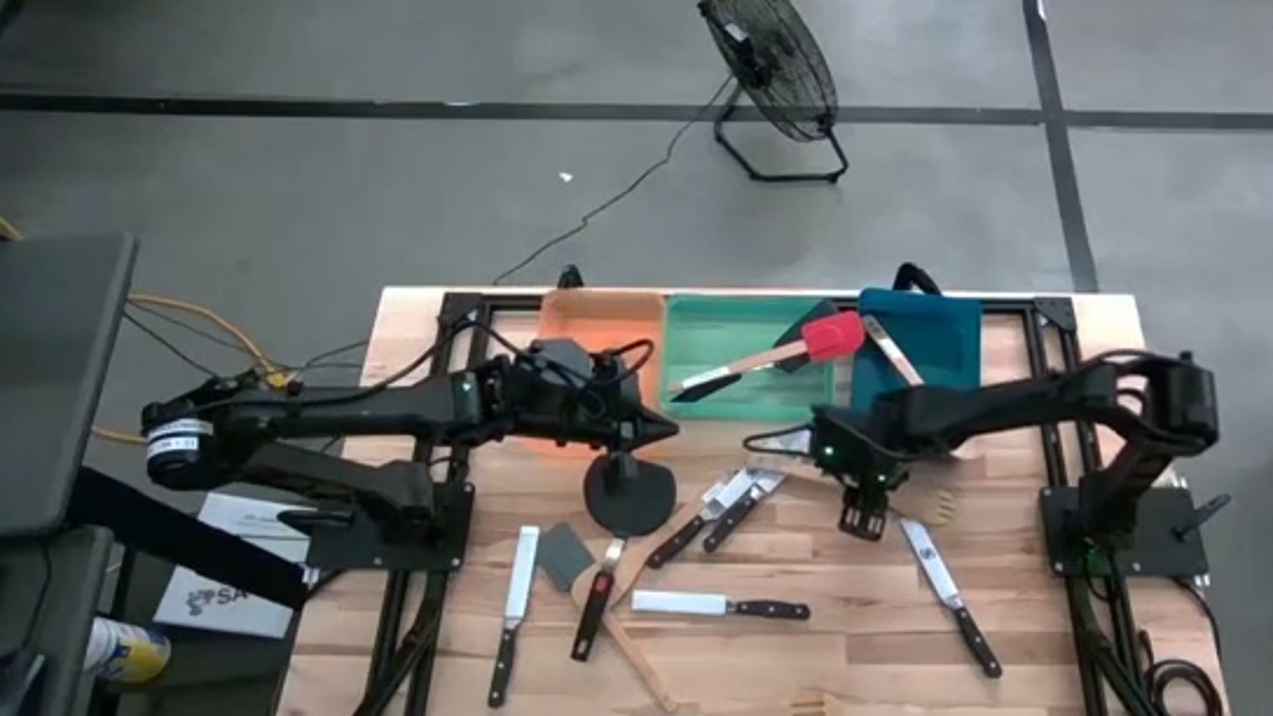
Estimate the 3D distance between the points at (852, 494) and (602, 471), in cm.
33.4
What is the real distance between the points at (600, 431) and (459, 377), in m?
0.160
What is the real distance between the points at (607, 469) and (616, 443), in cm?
4.0
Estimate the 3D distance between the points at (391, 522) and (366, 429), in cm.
22.2
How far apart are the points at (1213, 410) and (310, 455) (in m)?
0.910
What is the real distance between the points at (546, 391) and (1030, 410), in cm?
47.6
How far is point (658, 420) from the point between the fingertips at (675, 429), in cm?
2.9
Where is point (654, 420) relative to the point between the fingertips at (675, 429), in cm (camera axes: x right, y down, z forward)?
-2.3, -1.1, -2.1
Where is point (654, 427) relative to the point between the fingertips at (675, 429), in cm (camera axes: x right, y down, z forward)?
-2.2, -0.3, -3.1
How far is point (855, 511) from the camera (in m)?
0.935
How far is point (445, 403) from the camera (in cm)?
75.0
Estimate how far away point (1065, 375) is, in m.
0.713
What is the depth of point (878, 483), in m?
0.937
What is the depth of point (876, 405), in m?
0.857
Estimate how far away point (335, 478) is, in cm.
82.9
